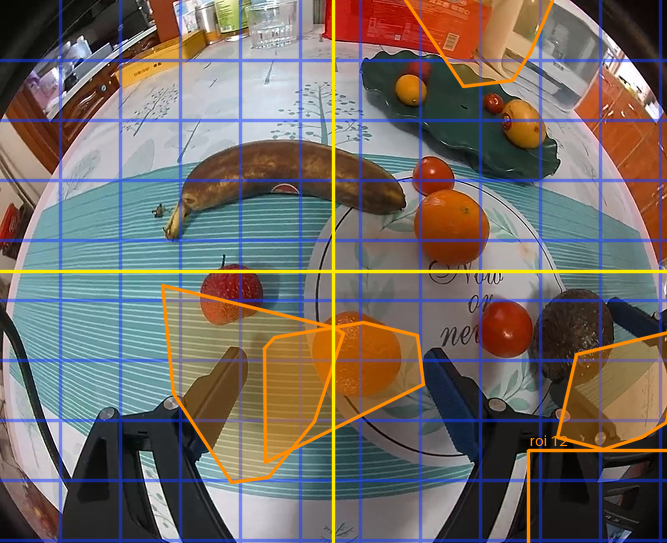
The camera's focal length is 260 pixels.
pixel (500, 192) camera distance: 176 mm
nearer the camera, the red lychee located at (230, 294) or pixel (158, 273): the red lychee located at (230, 294)
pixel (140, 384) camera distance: 118 mm
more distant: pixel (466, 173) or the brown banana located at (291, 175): pixel (466, 173)
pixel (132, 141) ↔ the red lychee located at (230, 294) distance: 264 mm
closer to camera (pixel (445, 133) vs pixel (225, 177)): pixel (225, 177)
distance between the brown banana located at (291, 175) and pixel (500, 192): 173 mm
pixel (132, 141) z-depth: 194 mm
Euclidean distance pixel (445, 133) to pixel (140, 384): 304 mm
